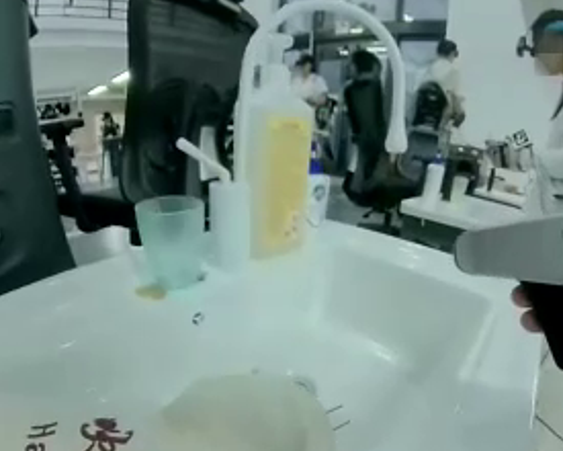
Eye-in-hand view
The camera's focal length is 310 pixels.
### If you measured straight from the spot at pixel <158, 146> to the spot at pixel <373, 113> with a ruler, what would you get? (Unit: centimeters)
Best guess: 119.3 cm.

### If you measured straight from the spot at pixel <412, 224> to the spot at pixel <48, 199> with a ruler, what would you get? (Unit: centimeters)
Best guess: 100.6 cm.

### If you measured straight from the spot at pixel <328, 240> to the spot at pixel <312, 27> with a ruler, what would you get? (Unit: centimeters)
Best guess: 625.4 cm.

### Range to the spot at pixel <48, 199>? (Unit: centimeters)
The depth is 50.8 cm.

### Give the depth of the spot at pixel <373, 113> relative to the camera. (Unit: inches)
That's 65.2 in.

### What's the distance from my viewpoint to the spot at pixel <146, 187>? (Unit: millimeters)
That's 847 mm.

